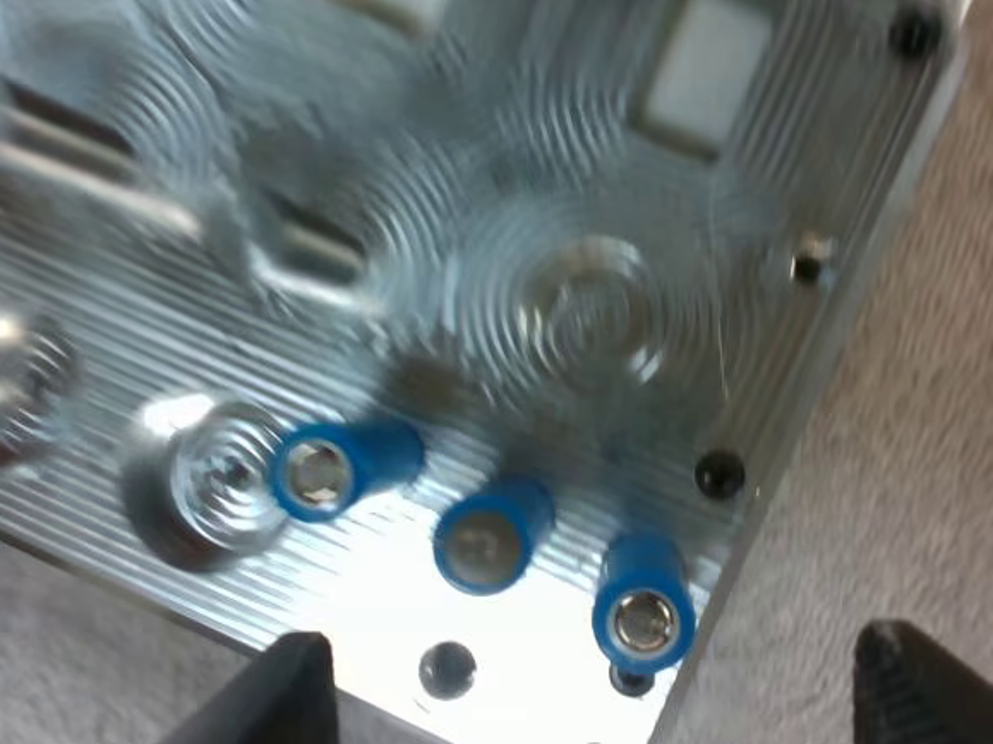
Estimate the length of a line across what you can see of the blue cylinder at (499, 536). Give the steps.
Real span ≈ 1.6 cm
Edges: (453, 506), (531, 557)
Span in the image = √((531 − 453)² + (557 − 506)²) = 93 px
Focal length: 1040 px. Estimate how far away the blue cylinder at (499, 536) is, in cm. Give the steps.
Depth = focal length × real span / span in the image = 1040 × 1.6 / 93 = 17.9 cm
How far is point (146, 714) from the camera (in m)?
0.297
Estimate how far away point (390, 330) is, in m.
0.229
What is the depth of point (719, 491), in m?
0.226
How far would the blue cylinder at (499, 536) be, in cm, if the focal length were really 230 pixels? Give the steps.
Depth = focal length × real span / span in the image = 230 × 1.6 / 93 = 4.0 cm
